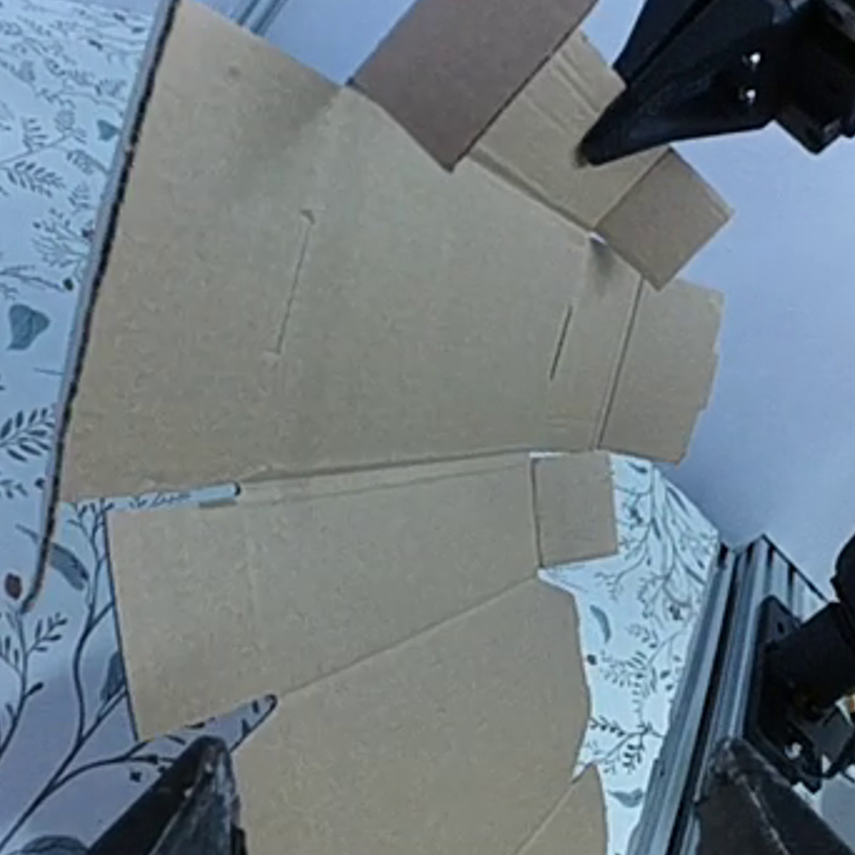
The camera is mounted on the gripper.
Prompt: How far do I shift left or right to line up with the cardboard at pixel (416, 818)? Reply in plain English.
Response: Looks like 16 mm to the left.

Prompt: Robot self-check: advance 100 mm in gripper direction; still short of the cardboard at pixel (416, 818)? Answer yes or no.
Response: No.

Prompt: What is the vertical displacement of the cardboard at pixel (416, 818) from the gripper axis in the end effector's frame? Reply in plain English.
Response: Jog 134 mm down.

